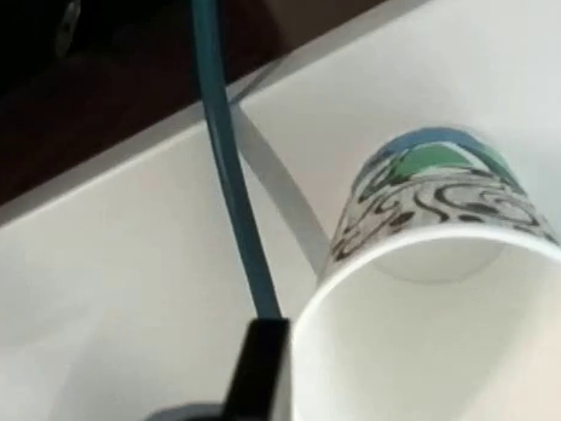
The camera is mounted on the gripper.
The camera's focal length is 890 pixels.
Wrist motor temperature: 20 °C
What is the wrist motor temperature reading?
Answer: 20 °C
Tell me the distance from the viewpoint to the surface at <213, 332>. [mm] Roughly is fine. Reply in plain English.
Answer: The surface at <213, 332> has a depth from the camera of 350 mm.
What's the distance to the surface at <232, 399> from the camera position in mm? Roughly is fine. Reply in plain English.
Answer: The image puts the surface at <232, 399> at a depth of 128 mm.
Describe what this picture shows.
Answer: A patterned disposable cup is on a white surface, next to a long teal strip and a blurry black object at the bottom edge.
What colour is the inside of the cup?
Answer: The inside of the cup is white.
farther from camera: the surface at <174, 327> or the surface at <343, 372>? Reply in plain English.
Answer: Of the surface at <174, 327> and the surface at <343, 372>, the one with the larger depth is the surface at <174, 327>.
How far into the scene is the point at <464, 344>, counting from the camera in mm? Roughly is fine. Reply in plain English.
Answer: From where the picture was taken, the point at <464, 344> is about 288 mm away.
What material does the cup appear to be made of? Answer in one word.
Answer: Paper
